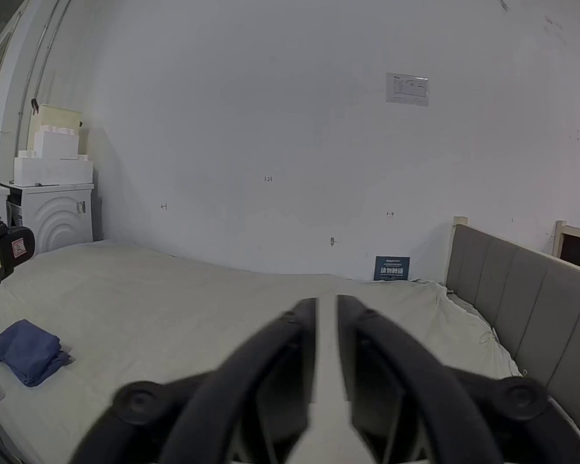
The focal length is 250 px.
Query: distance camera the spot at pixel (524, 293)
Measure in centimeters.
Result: 47 centimeters
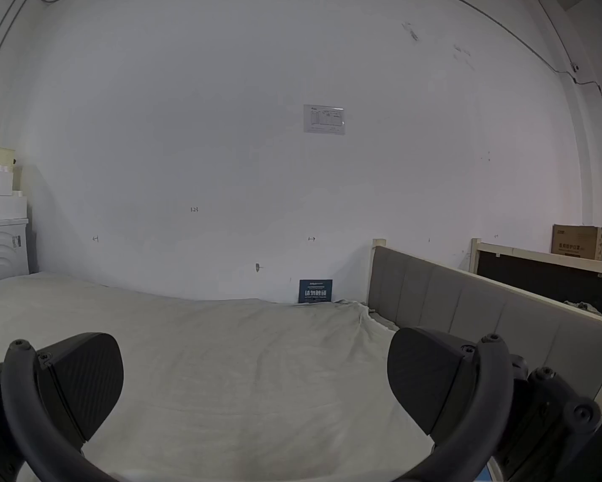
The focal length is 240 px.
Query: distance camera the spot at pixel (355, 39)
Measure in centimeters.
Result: 114 centimeters
